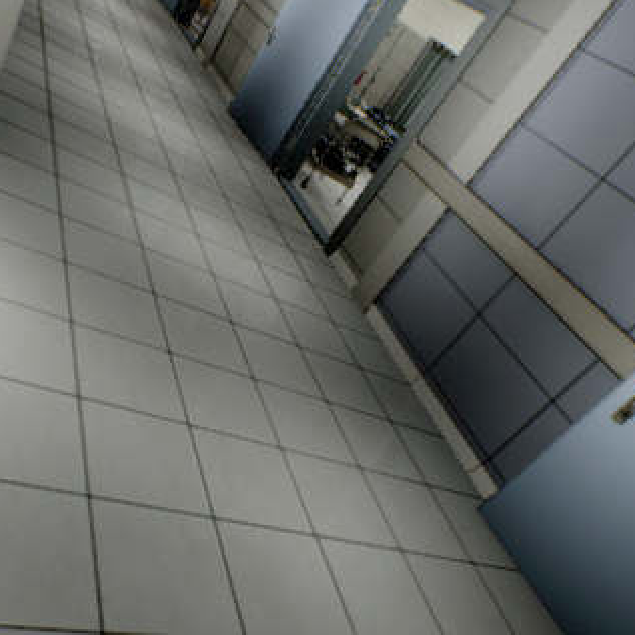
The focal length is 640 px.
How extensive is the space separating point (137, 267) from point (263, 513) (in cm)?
169

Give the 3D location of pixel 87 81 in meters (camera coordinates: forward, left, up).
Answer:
(5.81, 2.08, 2.07)

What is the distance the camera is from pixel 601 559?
306 cm

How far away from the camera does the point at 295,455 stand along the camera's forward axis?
2.98m

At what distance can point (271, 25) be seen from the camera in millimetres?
8204

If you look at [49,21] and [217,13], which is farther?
[217,13]

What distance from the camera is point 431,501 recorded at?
134 inches

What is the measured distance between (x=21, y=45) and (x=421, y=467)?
15.8 ft

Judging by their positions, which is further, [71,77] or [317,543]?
[71,77]

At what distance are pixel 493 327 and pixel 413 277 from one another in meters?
0.88

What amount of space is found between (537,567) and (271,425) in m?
1.51

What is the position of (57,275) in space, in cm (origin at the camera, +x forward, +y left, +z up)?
(298, 126, 20)

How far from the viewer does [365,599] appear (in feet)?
8.03

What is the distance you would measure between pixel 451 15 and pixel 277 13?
135 inches

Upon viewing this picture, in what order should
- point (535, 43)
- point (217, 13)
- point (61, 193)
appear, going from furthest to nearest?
point (217, 13) → point (535, 43) → point (61, 193)

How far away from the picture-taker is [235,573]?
83.9 inches

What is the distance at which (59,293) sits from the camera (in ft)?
9.41

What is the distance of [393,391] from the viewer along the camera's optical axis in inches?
169

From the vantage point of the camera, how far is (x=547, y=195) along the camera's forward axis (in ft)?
14.0

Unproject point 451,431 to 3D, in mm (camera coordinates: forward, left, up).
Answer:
(4156, -818, -745)

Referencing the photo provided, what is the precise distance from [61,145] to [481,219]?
283 centimetres

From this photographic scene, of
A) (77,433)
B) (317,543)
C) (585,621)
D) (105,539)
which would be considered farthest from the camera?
(585,621)

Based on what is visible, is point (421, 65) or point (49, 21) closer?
point (49, 21)
